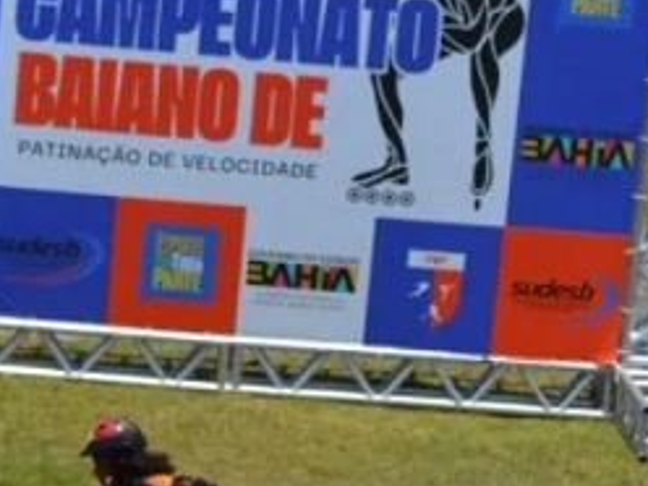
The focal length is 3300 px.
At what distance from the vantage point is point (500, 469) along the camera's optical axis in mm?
16218

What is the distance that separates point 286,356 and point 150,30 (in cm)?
203

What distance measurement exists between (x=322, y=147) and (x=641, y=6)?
1.84 m

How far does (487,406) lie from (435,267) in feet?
2.66

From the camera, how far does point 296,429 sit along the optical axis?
1679 centimetres

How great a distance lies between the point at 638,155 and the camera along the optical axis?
1755cm

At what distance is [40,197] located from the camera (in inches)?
687

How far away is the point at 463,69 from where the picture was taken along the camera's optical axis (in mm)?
17425

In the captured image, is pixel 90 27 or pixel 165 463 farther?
pixel 90 27

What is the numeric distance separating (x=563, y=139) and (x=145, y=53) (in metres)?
2.27

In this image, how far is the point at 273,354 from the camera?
17.9 meters

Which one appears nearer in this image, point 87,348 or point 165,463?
point 165,463

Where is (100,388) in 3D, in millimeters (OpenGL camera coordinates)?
(-1180, -766, -17431)

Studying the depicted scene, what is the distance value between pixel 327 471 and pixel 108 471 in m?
4.59

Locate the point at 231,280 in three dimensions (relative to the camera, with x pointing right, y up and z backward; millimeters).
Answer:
(-491, -201, -17497)

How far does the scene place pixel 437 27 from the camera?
17383mm

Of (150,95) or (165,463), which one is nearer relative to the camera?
(165,463)

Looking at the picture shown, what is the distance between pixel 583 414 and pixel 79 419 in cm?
283

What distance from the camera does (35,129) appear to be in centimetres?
1739

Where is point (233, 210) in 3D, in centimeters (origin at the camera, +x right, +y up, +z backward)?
(-48, 17, -1746)

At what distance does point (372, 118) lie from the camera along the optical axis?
57.1 ft
